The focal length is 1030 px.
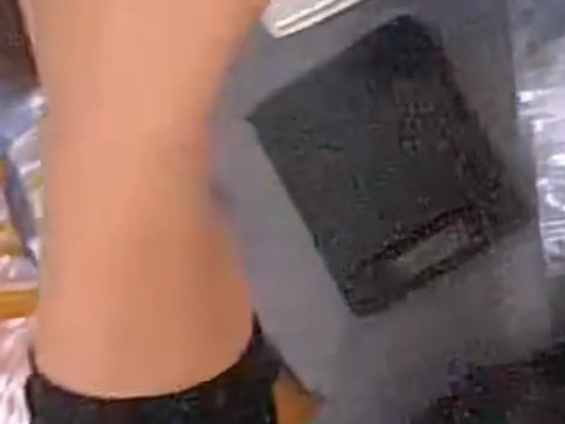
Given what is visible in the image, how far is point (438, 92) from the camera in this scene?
0.526m

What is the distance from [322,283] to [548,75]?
0.523ft

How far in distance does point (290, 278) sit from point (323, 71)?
10.9 cm

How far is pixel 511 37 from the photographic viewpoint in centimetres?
51.7

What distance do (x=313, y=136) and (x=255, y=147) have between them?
0.030 m

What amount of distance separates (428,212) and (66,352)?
0.273 m

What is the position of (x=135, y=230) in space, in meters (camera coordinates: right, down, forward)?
(-0.038, 0.005, 0.285)

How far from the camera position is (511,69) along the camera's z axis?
51.7cm

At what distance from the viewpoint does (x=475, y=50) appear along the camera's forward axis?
0.520 m

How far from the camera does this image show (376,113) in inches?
21.02

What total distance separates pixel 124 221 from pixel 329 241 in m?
0.267

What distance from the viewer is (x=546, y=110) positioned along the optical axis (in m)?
0.511

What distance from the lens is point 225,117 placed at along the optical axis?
1.777 ft

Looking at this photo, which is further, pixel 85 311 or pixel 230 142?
pixel 230 142

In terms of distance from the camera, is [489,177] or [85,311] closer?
[85,311]

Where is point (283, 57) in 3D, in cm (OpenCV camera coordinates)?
(0.2, -7.9, 53.7)

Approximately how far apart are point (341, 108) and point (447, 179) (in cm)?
6.6

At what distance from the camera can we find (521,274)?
520mm

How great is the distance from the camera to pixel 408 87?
20.83 inches

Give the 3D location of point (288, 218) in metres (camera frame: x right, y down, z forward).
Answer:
(0.005, 0.003, 0.543)
